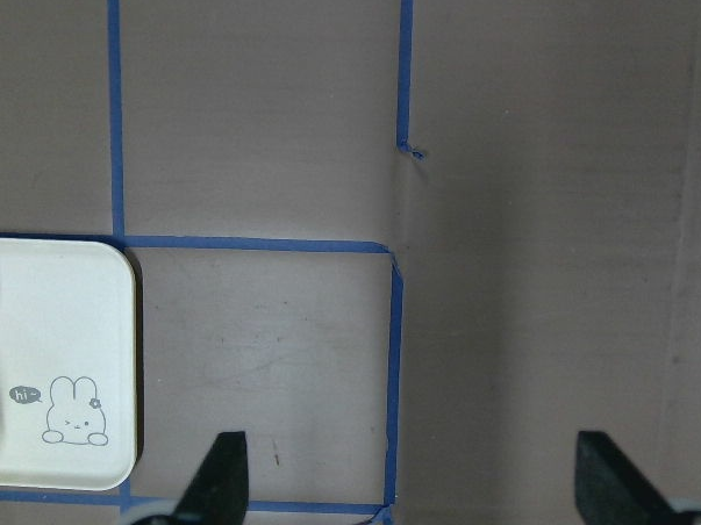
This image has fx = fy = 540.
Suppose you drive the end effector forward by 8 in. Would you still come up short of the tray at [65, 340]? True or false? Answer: True
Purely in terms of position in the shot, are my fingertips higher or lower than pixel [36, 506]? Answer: Higher
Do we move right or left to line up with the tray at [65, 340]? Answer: Left
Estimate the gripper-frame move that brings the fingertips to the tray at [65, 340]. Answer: Left: 11.3 in, then down: 2.3 in, then forward: 12.0 in
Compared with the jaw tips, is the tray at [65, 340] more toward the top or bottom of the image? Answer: Top
